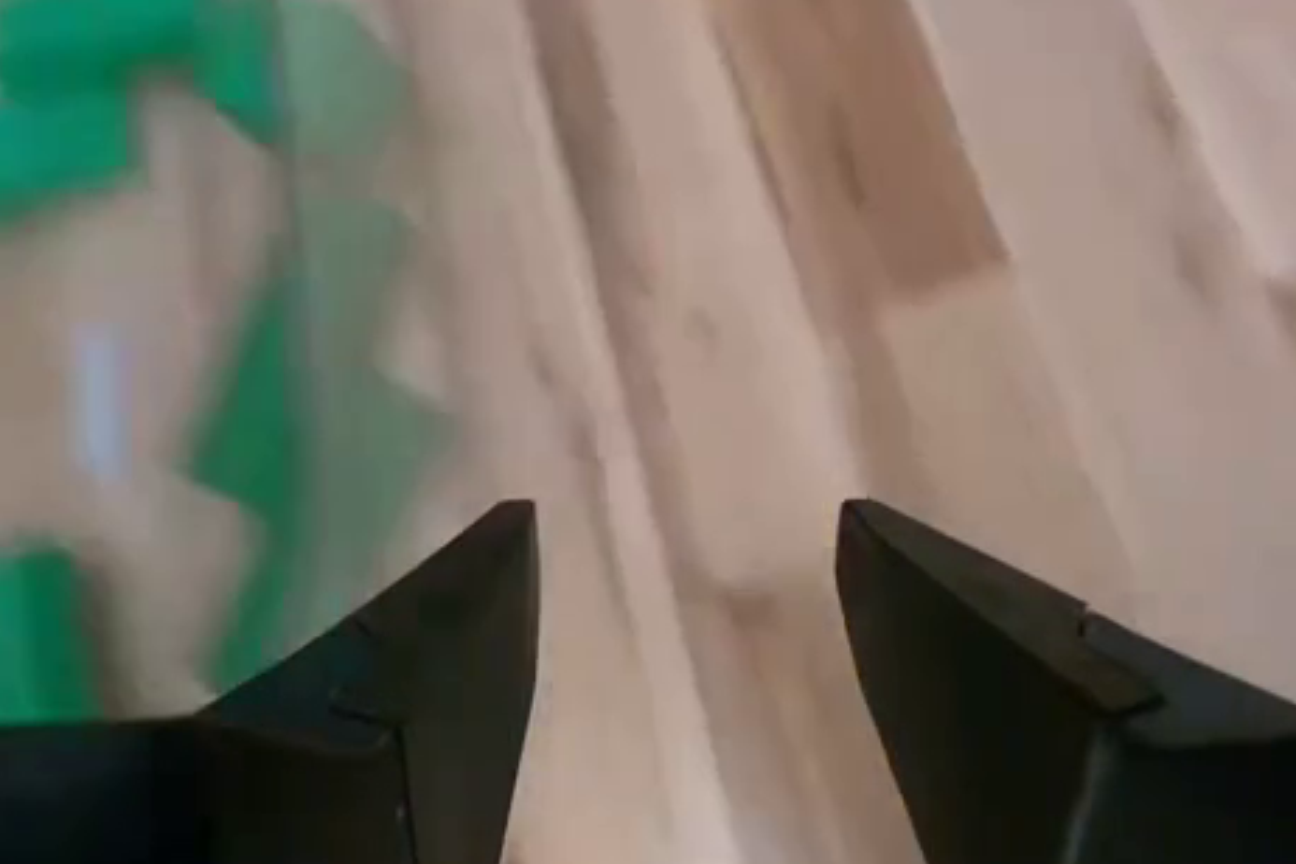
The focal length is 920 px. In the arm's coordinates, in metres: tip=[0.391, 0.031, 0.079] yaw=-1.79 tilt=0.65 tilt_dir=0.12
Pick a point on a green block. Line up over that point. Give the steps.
Green block: pixel (1, 598)
Going straight down, the gripper lands at: (770, 570)
Gap right in the image: about -0.181 m
Gap up in the image: about -0.006 m
Image right, in the arm's axes = (cos(yaw), sin(yaw)) = (cos(-1.79), sin(-1.79)) = (-0.217, -0.976)
Image up, in the arm's axes = (-sin(yaw), cos(yaw)) = (0.976, -0.217)
Move = gap right * image right + gap up * image up = -0.181 * (-0.217, -0.976) + (-0.006) * (0.976, -0.217) = (0.033, 0.178) m
Target = tip + move = (0.391, 0.031) + (0.033, 0.178) = (0.424, 0.209) m
Distance to move = sqrt(0.033^2 + 0.178^2) = 0.181 m
Lined up to begin with (within 0.02 m)? 0.181 >= 0.02, so no
